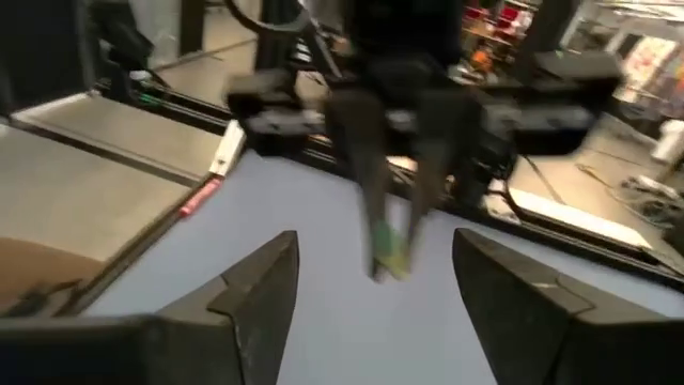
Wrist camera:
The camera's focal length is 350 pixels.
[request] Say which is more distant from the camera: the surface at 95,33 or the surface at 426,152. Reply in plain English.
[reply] The surface at 95,33, it's more distant.
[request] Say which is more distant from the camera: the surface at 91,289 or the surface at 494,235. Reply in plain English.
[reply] The surface at 494,235, it's more distant.
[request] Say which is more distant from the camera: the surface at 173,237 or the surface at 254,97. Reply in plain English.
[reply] The surface at 173,237, it's more distant.
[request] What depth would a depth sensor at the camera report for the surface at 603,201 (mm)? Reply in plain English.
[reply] It's about 3077mm away.
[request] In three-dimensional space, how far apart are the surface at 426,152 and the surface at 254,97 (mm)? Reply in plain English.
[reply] ~98mm
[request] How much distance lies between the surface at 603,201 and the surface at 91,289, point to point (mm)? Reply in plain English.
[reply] Best guess: 3788mm.
